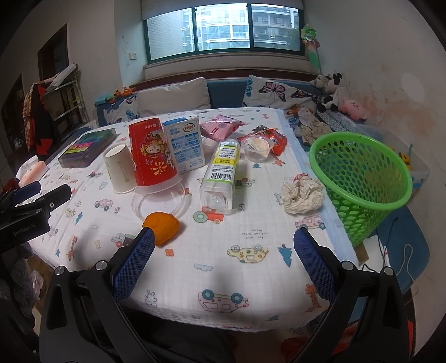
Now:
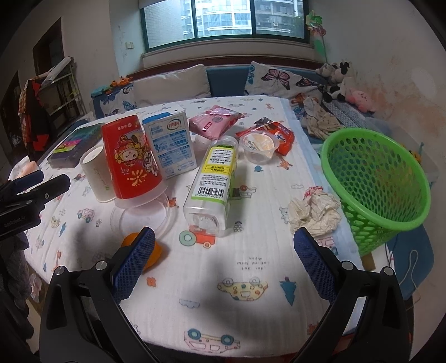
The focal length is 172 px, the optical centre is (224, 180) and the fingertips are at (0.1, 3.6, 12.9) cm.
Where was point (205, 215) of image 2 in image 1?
[216, 194]
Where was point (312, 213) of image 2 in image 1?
[300, 193]
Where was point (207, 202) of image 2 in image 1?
[218, 183]
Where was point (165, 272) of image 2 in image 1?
[182, 244]
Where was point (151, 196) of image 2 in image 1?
[169, 184]
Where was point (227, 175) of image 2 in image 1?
[232, 165]
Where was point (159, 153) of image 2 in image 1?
[175, 150]
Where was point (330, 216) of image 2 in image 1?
[315, 194]
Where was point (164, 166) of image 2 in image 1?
[178, 162]
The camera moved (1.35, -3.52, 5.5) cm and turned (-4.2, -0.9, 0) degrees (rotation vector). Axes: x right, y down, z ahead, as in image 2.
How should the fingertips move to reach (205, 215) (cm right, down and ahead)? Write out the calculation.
In image 1: (216, 194)
Lens distortion: small
Corrected for the turn = (216, 194) rotated by (4.2, 0.9, 0) degrees = (219, 181)
Disparity in y = 181 - 215 = -34 px
Pixels from centre = 181 - 180 = 1 px
Depth = (focal length · move down - pixels from centre · move ahead) / disparity = (172 · (-3.52) - 1 · 5.5) / (-34) = (-605.44 - 5.5) / (-34) = -610.94 / (-34) = 18.0 cm
Right of the camera = (x - centre x) · depth / focal length = (205 - 224) · 18.0 / 172 = -2.0 cm
Down from the camera = (y - centre y) · depth / focal length = (215 - 180) · 18.0 / 172 = 3.7 cm
From the fingertips = (right, down, depth) - fingertips = (-2.0, 3.7, 18.0) - (0.1, 3.6, 12.9) = (-2.1, 0.1, 5.1) cm
Between the fingers? no
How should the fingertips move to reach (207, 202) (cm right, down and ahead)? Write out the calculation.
In image 1: (218, 183)
Lens distortion: small
Corrected for the turn = (218, 183) rotated by (4.2, 0.9, 0) degrees = (221, 170)
Disparity in y = 170 - 202 = -32 px
Pixels from centre = 170 - 180 = -10 px
Depth = (focal length · move down - pixels from centre · move ahead) / disparity = (172 · (-3.52) - (-10) · 5.5) / (-32) = (-605.44 - (-55)) / (-32) = -550.44 / (-32) = 17.2 cm
Right of the camera = (x - centre x) · depth / focal length = (207 - 224) · 17.2 / 172 = -1.7 cm
Down from the camera = (y - centre y) · depth / focal length = (202 - 180) · 17.2 / 172 = 2.2 cm
From the fingertips = (right, down, depth) - fingertips = (-1.7, 2.2, 17.2) - (0.1, 3.6, 12.9) = (-1.8, -1.4, 4.3) cm
Between the fingers? no
